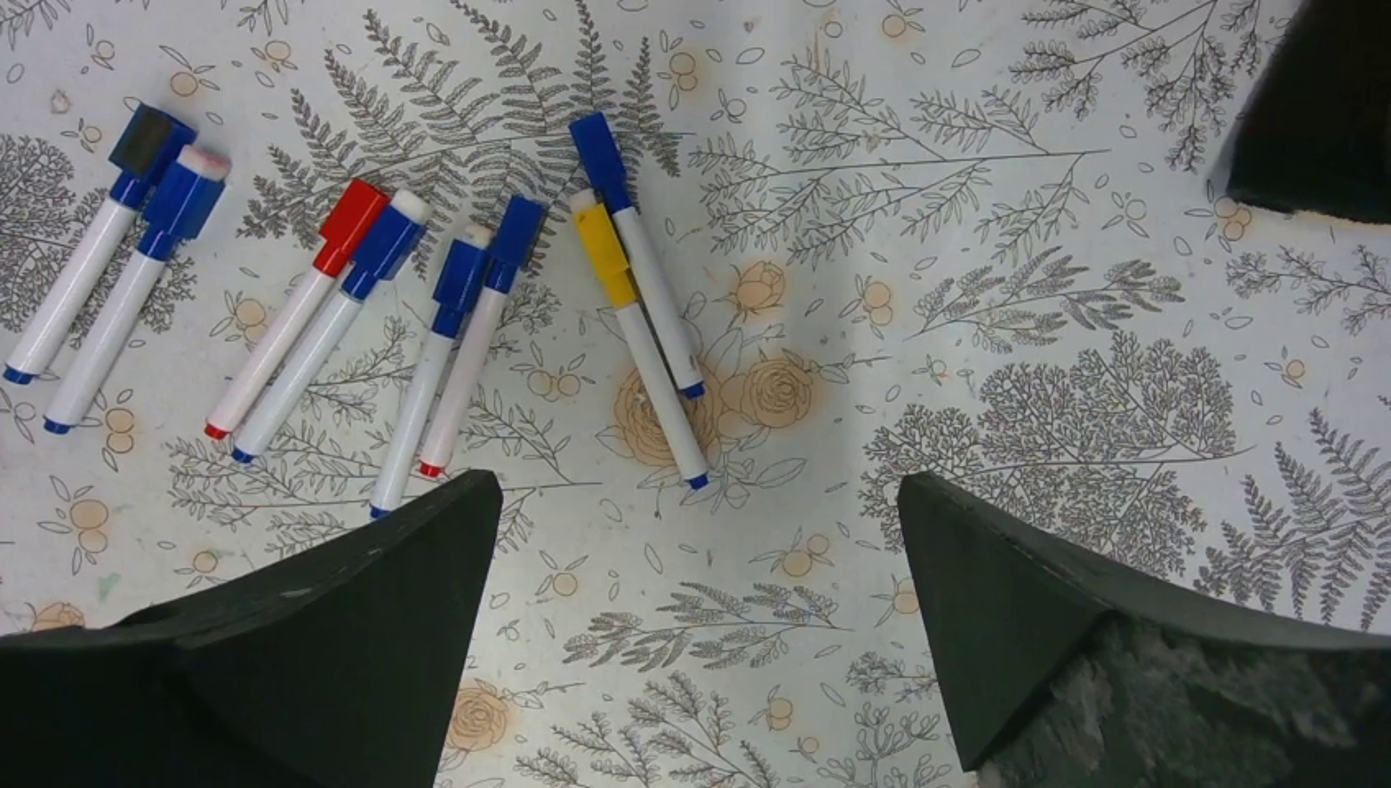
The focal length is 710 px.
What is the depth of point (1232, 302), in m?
0.28
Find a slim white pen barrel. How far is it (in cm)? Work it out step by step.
Position in the image: (109, 229)
Opposite edges: (23, 371), (121, 203)
Size in the image = sqrt((121 - 23)^2 + (371 - 203)^2) = 194 px
Physical size ≈ 6.7 cm
Depth = focal length * physical size / size in the image = 710 * 6.7 / 194 = 24.5 cm
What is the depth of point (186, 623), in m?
0.07
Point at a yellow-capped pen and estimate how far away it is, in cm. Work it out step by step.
Position in the image: (591, 217)
Opposite edges: (579, 192), (704, 485)
Size in the image = sqrt((704 - 579)^2 + (485 - 192)^2) = 319 px
Physical size ≈ 11.5 cm
Depth = focal length * physical size / size in the image = 710 * 11.5 / 319 = 25.6 cm
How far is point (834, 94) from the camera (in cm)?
25.8
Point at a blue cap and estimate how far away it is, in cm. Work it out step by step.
Position in the image: (596, 143)
Opposite edges: (585, 116), (622, 209)
Size in the image = sqrt((622 - 585)^2 + (209 - 116)^2) = 100 px
Physical size ≈ 3.3 cm
Depth = focal length * physical size / size in the image = 710 * 3.3 / 100 = 23.4 cm
